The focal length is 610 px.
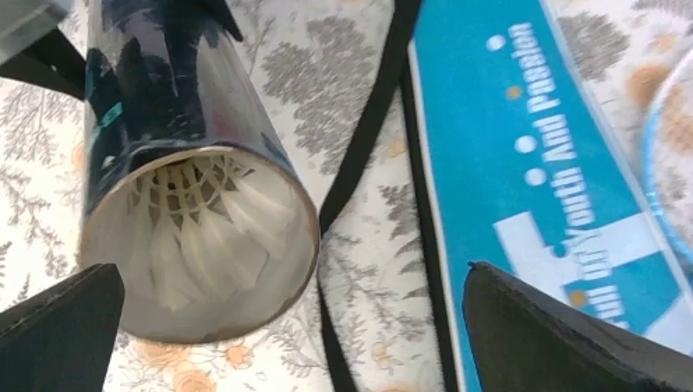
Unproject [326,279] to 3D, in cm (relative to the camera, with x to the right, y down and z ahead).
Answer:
(-1.5, 6.1, 43.7)

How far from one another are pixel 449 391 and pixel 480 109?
19.6 centimetres

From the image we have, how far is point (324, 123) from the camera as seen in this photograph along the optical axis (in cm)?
46.2

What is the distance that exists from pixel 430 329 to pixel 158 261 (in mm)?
298

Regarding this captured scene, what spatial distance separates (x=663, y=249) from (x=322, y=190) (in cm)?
23.5

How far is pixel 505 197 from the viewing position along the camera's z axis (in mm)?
432

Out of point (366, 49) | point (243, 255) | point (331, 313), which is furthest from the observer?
point (366, 49)

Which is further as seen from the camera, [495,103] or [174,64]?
[495,103]

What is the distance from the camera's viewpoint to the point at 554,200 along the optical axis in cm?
43.1

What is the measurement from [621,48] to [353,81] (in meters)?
0.210

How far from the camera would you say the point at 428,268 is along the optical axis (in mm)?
427

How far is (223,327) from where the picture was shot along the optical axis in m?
0.173

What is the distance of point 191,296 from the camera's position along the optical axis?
0.171 metres

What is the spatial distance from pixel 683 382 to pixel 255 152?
10.6 cm

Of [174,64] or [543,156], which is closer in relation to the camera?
[174,64]

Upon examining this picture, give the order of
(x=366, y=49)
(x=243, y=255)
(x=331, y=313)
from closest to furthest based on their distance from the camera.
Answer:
1. (x=243, y=255)
2. (x=331, y=313)
3. (x=366, y=49)

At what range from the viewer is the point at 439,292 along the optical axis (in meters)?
0.413

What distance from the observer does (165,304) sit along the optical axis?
16.7 cm

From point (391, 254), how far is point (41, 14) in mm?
335

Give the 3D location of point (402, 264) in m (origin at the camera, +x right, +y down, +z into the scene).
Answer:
(0.039, 0.050, 0.442)

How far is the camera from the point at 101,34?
229 millimetres

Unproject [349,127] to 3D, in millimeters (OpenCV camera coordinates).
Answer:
(1, -52, 463)

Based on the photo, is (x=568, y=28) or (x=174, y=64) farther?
(x=568, y=28)
